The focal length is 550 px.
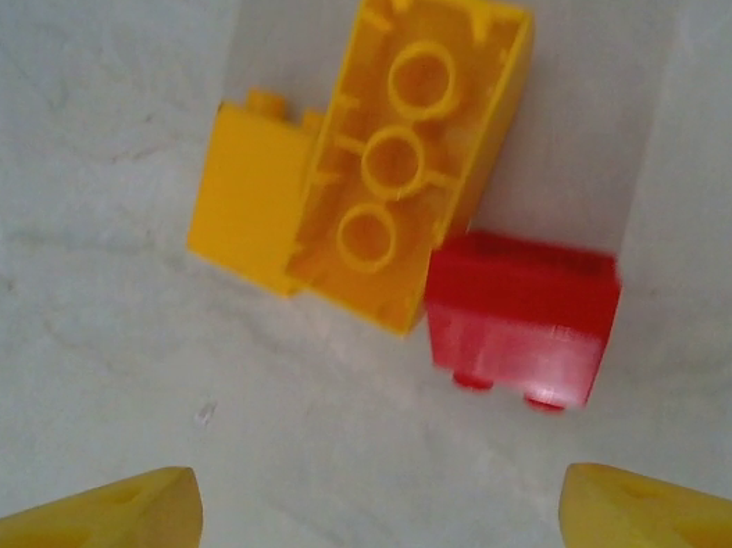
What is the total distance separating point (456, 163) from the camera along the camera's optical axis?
0.105 metres

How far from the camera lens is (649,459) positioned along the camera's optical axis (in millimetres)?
118

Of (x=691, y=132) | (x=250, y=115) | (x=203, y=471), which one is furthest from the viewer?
(x=203, y=471)

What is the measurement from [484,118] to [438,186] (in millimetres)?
15

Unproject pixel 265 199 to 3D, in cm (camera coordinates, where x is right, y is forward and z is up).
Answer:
(-2.3, 12.6, 1.7)

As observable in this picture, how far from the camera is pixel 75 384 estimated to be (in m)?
0.187

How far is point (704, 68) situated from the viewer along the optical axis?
0.334 ft

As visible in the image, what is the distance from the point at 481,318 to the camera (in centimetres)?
9.5

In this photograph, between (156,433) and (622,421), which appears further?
(156,433)

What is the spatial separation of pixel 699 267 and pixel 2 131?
0.204 m

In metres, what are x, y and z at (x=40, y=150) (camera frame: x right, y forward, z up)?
(-0.103, 0.174, 0.039)

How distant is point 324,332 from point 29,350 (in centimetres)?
12.1

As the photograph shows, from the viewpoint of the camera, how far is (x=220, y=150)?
129 millimetres

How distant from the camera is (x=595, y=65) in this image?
0.109 m

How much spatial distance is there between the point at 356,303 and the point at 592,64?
2.66 inches

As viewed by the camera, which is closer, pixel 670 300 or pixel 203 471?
pixel 670 300

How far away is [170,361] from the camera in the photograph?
168 mm

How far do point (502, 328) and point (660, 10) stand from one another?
6.8 cm

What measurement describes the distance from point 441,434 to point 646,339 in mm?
53

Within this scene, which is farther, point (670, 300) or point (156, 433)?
point (156, 433)

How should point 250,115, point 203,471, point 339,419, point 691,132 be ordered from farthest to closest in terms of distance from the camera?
point 203,471
point 339,419
point 250,115
point 691,132

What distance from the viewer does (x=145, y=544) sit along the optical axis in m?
0.073

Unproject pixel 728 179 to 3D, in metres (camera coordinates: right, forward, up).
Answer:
(0.069, 0.103, 0.018)
